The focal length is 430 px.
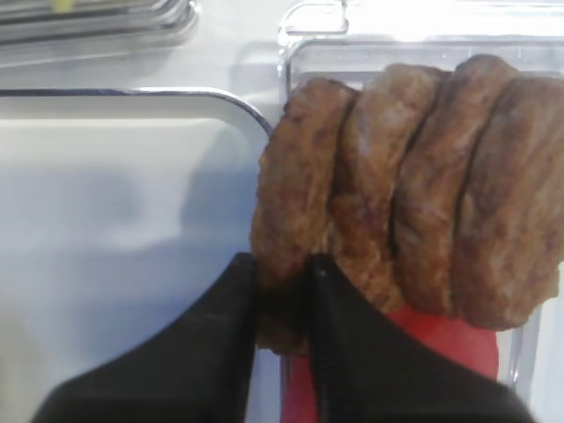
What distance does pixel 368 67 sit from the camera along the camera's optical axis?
0.178 meters

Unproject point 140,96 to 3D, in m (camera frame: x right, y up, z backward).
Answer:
(-0.058, 0.041, -0.173)

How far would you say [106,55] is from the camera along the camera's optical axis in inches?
6.68

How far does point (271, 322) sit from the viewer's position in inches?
4.52

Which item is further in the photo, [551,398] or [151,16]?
[551,398]

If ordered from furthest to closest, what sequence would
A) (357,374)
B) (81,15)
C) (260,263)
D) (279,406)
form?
(279,406) > (81,15) > (260,263) > (357,374)

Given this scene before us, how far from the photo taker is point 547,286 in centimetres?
16.0

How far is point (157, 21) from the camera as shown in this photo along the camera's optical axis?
0.167 meters

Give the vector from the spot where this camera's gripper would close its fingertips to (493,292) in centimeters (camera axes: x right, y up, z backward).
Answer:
(6.1, -0.2, -0.4)

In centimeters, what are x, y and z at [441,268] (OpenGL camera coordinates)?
(4.6, -2.0, -12.5)

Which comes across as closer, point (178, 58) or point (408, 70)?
point (408, 70)

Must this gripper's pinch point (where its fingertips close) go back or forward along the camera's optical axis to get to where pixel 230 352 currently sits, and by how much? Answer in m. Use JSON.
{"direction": "back", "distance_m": 0.052}

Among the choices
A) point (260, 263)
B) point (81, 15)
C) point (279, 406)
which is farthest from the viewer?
point (279, 406)

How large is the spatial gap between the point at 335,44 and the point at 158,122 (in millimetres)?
79

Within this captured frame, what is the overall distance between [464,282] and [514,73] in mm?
64

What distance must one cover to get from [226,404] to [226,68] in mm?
138

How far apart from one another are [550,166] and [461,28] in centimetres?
7.5

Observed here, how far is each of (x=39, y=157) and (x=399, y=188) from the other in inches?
5.66

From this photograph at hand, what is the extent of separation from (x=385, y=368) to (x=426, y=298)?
7.5 centimetres

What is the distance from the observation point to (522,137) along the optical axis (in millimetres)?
119

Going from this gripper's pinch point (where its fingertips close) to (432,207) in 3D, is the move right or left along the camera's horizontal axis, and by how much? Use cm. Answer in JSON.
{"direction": "right", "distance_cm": 4.1}

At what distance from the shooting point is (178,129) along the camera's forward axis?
179 mm

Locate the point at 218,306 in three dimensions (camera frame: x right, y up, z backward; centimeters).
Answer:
(-1.3, -2.2, -8.7)

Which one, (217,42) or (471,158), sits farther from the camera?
(217,42)

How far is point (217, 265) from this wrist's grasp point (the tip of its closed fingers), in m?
0.075

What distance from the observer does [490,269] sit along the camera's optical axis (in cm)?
12.3

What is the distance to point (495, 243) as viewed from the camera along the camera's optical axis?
122mm
